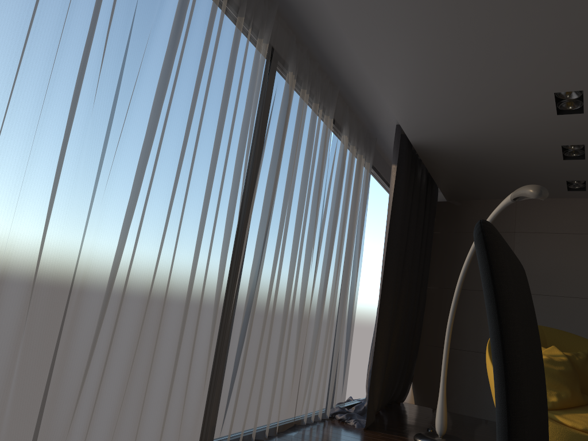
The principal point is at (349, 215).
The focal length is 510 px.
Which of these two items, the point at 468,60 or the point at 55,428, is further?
the point at 468,60

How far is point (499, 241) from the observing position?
0.75m

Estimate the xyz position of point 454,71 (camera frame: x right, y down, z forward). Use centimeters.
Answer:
(69, -95, 332)

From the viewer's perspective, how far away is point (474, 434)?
177 inches

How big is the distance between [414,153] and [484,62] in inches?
85.5

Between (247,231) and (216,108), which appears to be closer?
(216,108)

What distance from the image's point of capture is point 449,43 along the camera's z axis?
3014mm

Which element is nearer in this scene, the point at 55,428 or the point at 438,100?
the point at 55,428

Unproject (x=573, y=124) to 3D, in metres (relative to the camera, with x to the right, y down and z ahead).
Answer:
(1.71, -0.70, 3.86)

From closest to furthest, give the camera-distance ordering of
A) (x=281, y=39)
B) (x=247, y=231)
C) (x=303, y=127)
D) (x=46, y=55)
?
(x=46, y=55) → (x=247, y=231) → (x=281, y=39) → (x=303, y=127)

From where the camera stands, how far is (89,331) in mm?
1946

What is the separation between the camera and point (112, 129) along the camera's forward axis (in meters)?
2.03

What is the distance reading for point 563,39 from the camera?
9.33ft

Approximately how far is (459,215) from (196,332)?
4318mm

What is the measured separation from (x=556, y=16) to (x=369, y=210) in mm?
3071

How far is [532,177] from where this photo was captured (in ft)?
16.9

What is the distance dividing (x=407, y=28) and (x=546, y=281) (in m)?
3.67

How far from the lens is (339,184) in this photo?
4.27m

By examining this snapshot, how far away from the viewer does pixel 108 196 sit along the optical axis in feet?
6.82

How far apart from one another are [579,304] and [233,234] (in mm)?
4056

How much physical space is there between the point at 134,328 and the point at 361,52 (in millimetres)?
2114

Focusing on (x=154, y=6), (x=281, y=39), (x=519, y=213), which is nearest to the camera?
(x=154, y=6)

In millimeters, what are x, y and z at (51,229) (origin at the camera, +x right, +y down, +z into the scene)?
(-1076, 50, 1823)
